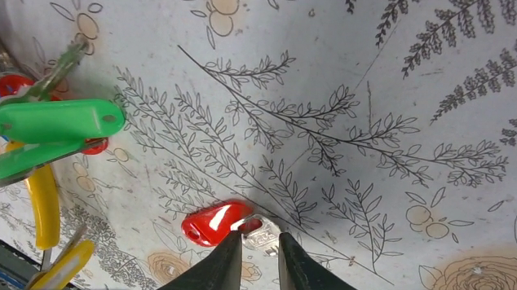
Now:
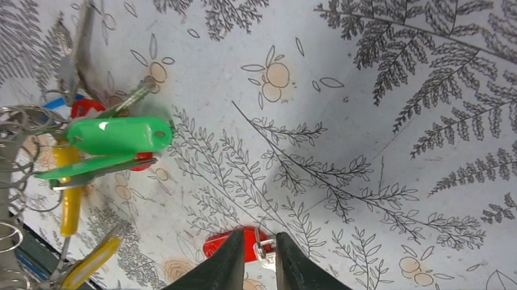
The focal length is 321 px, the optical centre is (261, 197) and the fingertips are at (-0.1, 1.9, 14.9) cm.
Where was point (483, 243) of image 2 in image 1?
[505, 173]
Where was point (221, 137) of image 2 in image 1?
[175, 95]
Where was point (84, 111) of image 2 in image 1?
[13, 90]
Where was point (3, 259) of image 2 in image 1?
out of view
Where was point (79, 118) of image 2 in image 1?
[5, 98]
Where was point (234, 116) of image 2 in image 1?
[184, 64]
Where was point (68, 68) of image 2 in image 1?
out of view
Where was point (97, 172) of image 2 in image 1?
[44, 164]
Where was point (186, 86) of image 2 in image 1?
[122, 38]
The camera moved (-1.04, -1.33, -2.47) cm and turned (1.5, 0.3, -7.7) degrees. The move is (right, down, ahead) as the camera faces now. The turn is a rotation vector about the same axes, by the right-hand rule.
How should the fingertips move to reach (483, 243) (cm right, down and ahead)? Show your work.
In image 1: (505, 173)
Lens distortion: small
Without the rotation = (505, 173) rotated by (-1.5, -0.3, 7.7) degrees = (503, 214)
Shift in y = 214 − 243 = -29 px
Pixels from centre = 214 − 197 = 17 px
Depth = (focal length × move down − pixels from centre × move ahead) / shift = (321 × (-1.33) − 17 × (-2.47)) / (-29) = (-426.93 − (-41.99)) / (-29) = -384.94 / (-29) = 13.3 cm
Right of the camera = (x − centre x) × depth / focal length = (483 − 261) × 13.3 / 321 = 9.2 cm
Down from the camera = (y − centre y) × depth / focal length = (243 − 197) × 13.3 / 321 = 1.9 cm
Offset = (right, down, depth) − fingertips = (9.2, 1.9, 13.3) − (-0.1, 1.9, 14.9) = (9.3, 0.0, -1.6) cm
Between the fingers? no
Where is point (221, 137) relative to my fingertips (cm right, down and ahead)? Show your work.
In image 1: (175, 95)
Lens distortion: small
Without the rotation = (175, 95) rotated by (-1.5, -0.3, 7.7) degrees = (188, 93)
Shift in y = 93 − 137 = -44 px
Pixels from centre = 93 − 197 = -104 px
Depth = (focal length × move down − pixels from centre × move ahead) / shift = (321 × (-1.33) − (-104) × (-2.47)) / (-44) = (-426.93 − 256.88) / (-44) = -683.81 / (-44) = 15.5 cm
Right of the camera = (x − centre x) × depth / focal length = (221 − 261) × 15.5 / 321 = -1.9 cm
Down from the camera = (y − centre y) × depth / focal length = (137 − 197) × 15.5 / 321 = -2.9 cm
Offset = (right, down, depth) − fingertips = (-1.9, -2.9, 15.5) − (-0.1, 1.9, 14.9) = (-1.8, -4.8, 0.6) cm
Between the fingers? no
